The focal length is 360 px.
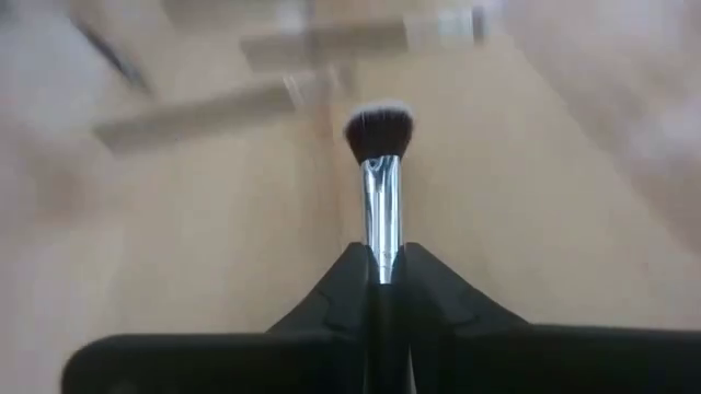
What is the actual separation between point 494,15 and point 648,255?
19.9 centimetres

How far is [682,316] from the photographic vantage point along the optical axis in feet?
0.366

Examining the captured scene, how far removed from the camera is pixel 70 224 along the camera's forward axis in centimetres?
17.6

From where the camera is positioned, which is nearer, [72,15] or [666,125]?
[666,125]

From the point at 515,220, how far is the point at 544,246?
15 millimetres

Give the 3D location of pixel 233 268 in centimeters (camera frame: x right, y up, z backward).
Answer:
(-4.7, -2.9, -14.6)

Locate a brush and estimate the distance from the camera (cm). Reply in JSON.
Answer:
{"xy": [379, 164], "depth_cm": 11.7}

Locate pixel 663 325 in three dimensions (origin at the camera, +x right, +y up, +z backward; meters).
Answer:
(0.099, -0.040, -0.110)

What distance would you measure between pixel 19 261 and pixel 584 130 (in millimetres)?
274

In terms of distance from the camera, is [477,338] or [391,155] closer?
[477,338]

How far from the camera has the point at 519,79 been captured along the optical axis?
201 mm

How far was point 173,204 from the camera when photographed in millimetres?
175

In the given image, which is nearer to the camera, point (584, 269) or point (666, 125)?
point (584, 269)

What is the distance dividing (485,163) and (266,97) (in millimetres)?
139

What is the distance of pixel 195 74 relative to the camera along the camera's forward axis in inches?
10.13

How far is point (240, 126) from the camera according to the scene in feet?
0.685

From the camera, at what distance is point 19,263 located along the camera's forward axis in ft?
0.537

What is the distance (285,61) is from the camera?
252mm
